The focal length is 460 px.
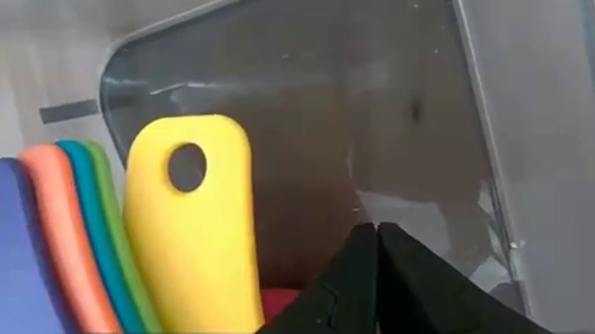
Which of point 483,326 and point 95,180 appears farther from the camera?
point 95,180

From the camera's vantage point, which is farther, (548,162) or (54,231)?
(548,162)

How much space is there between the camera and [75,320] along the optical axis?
0.089 m

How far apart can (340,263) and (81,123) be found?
0.124 meters

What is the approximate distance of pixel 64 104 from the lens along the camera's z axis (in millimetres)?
167

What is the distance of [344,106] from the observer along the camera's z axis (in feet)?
0.463

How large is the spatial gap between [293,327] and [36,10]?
152 millimetres

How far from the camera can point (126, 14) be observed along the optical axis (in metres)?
0.152

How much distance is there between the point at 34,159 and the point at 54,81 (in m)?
0.078

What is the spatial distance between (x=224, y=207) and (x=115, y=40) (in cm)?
8.7

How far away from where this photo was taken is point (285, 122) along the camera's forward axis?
0.484 ft

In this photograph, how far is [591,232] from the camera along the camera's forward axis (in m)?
0.131

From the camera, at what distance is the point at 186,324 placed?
0.317 ft

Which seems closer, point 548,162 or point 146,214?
point 146,214

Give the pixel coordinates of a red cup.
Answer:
(275,299)

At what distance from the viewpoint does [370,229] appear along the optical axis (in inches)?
3.95

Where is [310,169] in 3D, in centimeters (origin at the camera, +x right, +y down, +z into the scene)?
(0.5, 0.1, 14.9)

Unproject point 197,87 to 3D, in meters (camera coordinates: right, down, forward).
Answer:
(-0.032, -0.026, 0.152)
